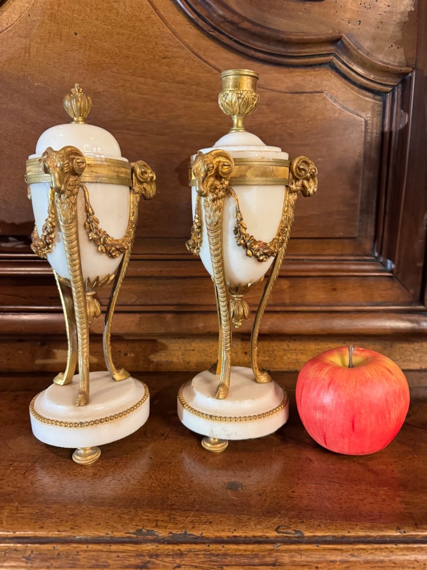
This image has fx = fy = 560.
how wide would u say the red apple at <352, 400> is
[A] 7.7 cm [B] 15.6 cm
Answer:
A
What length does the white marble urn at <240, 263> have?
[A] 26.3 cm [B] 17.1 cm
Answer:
A
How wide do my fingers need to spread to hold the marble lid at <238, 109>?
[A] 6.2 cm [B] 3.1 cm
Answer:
A
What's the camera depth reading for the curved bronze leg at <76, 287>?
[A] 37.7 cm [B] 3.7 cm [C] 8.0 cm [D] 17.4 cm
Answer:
A
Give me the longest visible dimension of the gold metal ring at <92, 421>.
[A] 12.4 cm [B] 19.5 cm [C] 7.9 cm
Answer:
C
